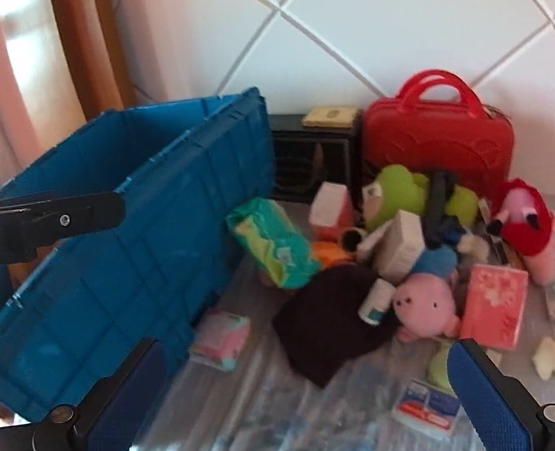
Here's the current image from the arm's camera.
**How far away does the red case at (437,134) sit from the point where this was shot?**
I'd say 21 inches.

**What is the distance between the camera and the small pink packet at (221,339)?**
Roughly 19 inches from the viewpoint.

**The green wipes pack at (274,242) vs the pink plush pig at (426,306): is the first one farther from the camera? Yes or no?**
Yes.

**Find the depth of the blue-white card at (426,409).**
The camera is 14 inches from the blue-white card at (426,409).

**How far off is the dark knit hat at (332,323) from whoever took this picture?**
It's 18 inches away.

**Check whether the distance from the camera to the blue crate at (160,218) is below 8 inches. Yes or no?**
No.

